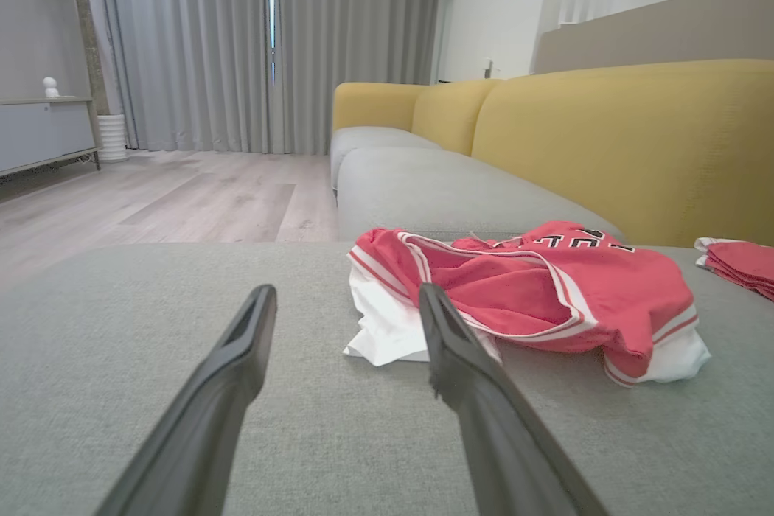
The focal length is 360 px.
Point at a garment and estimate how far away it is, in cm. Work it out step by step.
Position in the image: (562, 292)
Opposite edges: (351, 275), (697, 315)
Span in the image = sqrt((697 - 351)^2 + (315 - 275)^2) = 348 px
Physical span: about 26.6 cm
Distance from the camera = focal length * physical span / span in the image = 360 * 26.6 / 348 = 27.5 cm
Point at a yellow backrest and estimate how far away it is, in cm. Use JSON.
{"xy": [671, 144], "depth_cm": 68.4}
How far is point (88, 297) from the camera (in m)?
0.342
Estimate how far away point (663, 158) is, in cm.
69.6
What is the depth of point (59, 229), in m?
1.533
